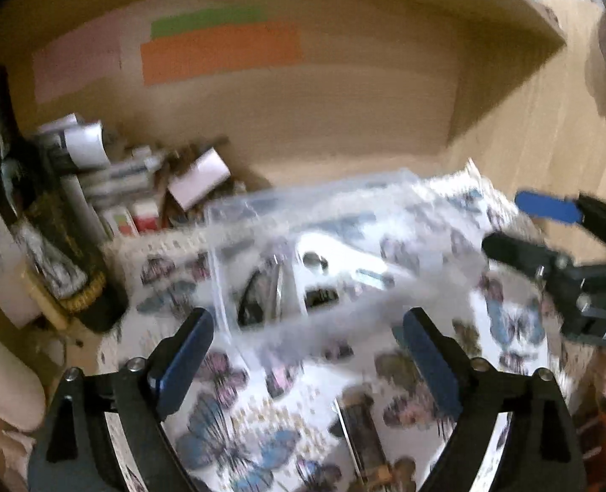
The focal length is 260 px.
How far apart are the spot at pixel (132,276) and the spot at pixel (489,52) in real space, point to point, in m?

0.633 metres

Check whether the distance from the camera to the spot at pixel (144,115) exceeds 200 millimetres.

yes

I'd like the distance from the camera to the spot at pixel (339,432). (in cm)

16.0 centimetres

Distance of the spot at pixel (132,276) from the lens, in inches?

10.2 inches

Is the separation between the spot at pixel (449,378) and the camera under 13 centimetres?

yes

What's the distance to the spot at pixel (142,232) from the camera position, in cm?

24.9 centimetres

